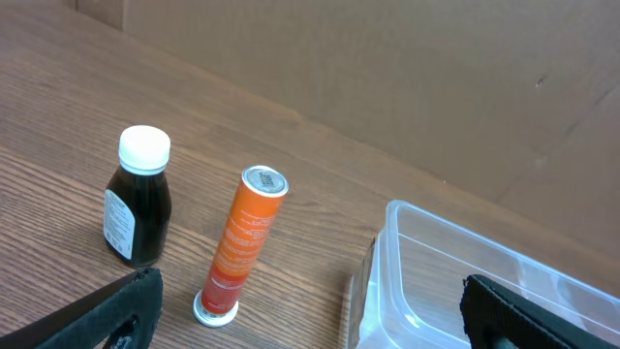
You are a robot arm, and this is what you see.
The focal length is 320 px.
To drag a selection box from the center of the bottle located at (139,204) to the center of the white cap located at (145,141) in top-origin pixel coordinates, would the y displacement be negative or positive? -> negative
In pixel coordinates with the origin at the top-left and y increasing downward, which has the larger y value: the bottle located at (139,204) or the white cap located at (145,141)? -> the bottle
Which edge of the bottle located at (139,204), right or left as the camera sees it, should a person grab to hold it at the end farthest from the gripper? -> left
